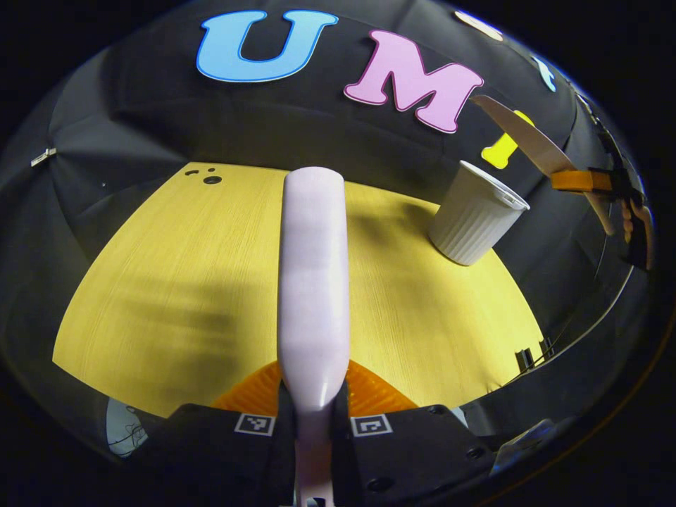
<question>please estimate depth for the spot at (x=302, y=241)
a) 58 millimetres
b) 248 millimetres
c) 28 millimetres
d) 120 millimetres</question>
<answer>d</answer>
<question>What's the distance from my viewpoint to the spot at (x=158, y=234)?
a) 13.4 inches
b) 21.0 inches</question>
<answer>a</answer>
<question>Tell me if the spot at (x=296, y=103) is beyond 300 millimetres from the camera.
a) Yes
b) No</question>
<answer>a</answer>
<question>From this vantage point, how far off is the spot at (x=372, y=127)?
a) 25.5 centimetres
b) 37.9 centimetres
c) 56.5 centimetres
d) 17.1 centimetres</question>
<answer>c</answer>
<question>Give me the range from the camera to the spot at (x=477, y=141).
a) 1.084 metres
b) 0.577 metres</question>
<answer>b</answer>
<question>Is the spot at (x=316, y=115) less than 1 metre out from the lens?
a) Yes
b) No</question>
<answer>a</answer>
